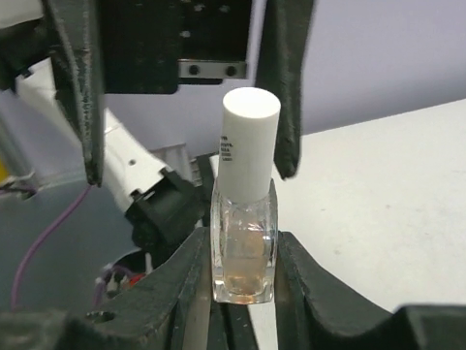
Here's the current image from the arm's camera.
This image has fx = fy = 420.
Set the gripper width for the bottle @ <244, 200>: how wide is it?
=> Approximately 1.9 cm.
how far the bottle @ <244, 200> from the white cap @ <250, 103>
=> 2.8 cm
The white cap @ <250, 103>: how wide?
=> Around 1.5 cm across.
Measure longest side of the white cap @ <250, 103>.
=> Looks like 3.2 cm.
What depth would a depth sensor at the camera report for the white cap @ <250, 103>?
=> 10.8 cm.
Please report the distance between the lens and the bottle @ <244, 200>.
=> Roughly 12.1 cm from the viewpoint.
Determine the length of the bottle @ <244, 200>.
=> Around 6.6 cm, longest side.
